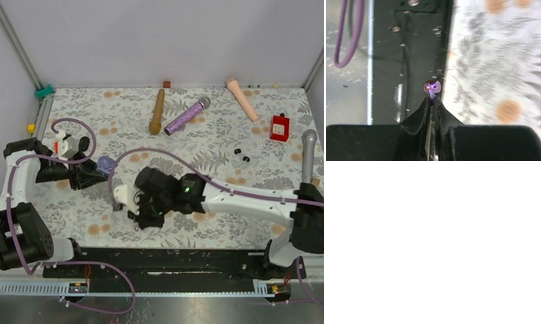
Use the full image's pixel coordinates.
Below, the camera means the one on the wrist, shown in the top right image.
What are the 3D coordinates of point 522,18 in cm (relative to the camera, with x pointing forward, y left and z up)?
(22.1, -13.6, 9.5)

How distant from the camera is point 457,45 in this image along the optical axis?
0.24 meters

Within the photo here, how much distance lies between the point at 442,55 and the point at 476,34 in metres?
0.07

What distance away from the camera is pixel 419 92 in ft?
0.88

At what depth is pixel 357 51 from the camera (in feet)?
0.88

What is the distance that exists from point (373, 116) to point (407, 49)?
151mm

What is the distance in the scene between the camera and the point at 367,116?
29.0cm

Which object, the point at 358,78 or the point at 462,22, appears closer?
the point at 462,22

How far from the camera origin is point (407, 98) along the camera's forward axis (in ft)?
0.89

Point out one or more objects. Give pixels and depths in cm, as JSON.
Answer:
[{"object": "black base rail", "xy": [423, 40], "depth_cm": 24.8}]

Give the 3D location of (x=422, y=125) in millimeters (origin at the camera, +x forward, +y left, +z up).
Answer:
(77, 6, -24)

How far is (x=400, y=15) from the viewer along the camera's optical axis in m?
0.24

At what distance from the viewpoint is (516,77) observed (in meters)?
0.24

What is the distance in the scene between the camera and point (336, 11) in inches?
10.37

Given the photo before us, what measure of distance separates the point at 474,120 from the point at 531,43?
0.15 m

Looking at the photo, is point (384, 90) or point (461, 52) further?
point (384, 90)

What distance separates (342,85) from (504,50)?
30.5cm

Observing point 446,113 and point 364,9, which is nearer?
point 446,113
